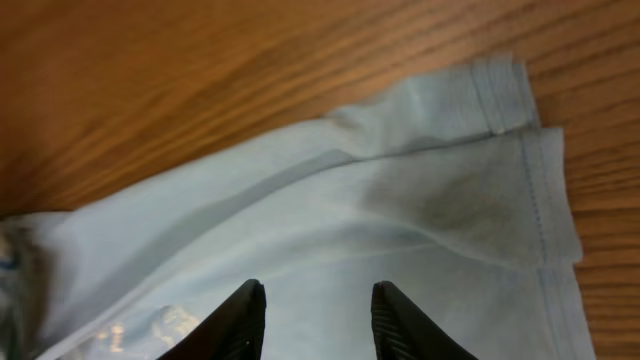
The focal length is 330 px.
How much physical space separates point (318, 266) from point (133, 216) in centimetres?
15.4

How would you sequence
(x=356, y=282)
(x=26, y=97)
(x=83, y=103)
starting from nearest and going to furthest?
1. (x=356, y=282)
2. (x=83, y=103)
3. (x=26, y=97)

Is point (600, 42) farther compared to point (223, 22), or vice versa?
point (223, 22)

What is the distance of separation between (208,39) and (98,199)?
0.17m

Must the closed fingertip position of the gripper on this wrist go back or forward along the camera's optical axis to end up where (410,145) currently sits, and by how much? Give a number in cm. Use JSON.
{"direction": "forward", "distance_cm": 7.6}

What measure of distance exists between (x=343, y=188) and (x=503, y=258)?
0.09 metres

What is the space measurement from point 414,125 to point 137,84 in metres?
0.19

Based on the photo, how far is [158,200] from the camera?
23.9 cm

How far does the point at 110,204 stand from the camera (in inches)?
10.16

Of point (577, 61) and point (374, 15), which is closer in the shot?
point (577, 61)

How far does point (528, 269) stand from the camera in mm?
162

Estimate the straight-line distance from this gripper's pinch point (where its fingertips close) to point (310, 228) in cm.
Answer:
10.5

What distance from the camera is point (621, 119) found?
0.14m

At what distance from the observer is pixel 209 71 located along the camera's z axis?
0.21 m

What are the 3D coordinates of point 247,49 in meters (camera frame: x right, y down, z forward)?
(-0.042, -0.078, 0.194)

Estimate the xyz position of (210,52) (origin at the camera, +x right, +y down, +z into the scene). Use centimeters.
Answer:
(-6.7, -8.0, 20.4)

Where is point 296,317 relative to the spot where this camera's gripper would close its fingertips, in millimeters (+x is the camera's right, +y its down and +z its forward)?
(-13, 58, 121)

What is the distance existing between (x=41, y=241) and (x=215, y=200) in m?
0.20

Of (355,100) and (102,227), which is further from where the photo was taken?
(102,227)

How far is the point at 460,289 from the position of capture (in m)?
0.17

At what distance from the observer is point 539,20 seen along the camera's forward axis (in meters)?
0.14

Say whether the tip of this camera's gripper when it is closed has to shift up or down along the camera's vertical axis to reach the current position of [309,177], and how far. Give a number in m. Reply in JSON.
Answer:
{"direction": "up", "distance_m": 0.036}

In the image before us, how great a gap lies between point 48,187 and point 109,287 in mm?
105

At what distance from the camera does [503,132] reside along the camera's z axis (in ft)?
0.51

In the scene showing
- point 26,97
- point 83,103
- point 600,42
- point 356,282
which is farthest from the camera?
point 26,97

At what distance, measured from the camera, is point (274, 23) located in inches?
7.30

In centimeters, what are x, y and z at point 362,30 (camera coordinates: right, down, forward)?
(2.4, -7.8, 16.9)
